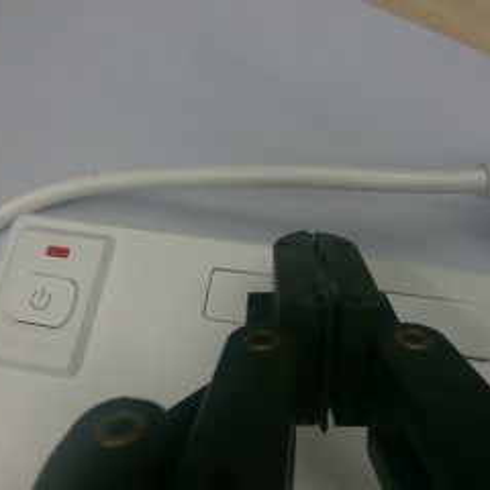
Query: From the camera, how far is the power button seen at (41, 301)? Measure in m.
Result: ~0.119 m
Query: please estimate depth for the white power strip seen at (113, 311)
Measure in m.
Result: ~0.119 m
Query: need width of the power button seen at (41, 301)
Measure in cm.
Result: ~1.2 cm
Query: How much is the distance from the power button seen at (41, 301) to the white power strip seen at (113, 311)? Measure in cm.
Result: ~1.9 cm
